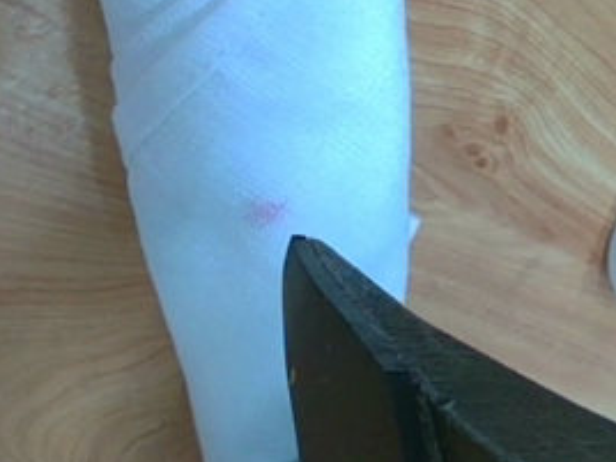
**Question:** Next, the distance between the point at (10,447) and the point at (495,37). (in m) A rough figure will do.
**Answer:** My estimate is 0.16 meters.

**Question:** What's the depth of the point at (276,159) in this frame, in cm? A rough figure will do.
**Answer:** About 19 centimeters from the camera.

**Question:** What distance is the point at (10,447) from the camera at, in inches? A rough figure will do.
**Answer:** It's 9 inches away.

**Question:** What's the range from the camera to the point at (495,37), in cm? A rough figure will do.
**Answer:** Somewhere near 26 centimeters.

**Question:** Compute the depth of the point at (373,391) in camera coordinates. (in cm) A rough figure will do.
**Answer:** 10 centimeters or so.

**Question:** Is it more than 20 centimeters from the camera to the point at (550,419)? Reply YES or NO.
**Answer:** NO

